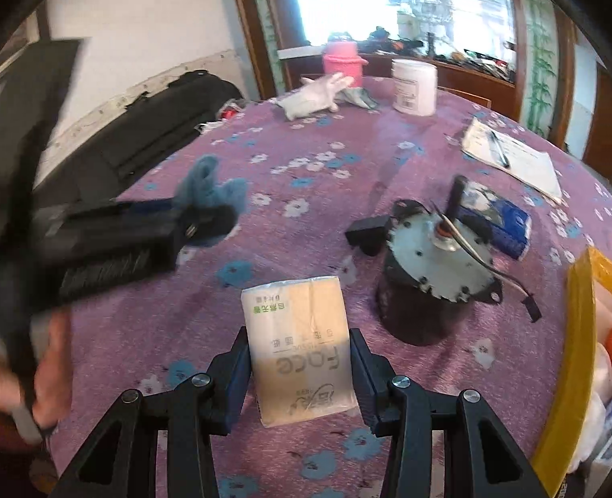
**Question:** How far away from the viewer does point <186, 139> sit? No need to be exact.
**Answer:** about 107 cm

**Question:** distance camera point <406, 215>
No need to be exact.
**Answer:** about 13 cm

**Question:** what depth is point <418, 237> at
No need to be exact.
**Answer:** about 11 cm

**Question:** Which is at a greater distance from the camera, point <313, 182> or point <169, 231>?
**Answer:** point <313, 182>

**Question:** How far away from the viewer does point <216, 399> sit? No need to be exact.
**Answer:** about 7 cm

**Question:** Tell me the distance between point <216, 399> and point <169, 231>. No need to be exact.
**Answer:** about 6 cm

**Question:** distance camera point <294, 355>
No need to be exact.
**Answer:** about 10 cm

**Question:** Can you estimate how far point <294, 355> is from point <406, 215>? No need to be exact.
**Answer:** about 9 cm

